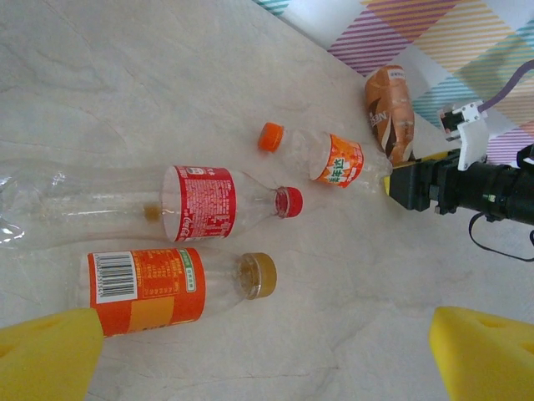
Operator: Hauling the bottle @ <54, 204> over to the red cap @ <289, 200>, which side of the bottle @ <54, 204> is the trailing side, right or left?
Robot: left
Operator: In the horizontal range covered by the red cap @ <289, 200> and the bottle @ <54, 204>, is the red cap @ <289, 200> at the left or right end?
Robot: right
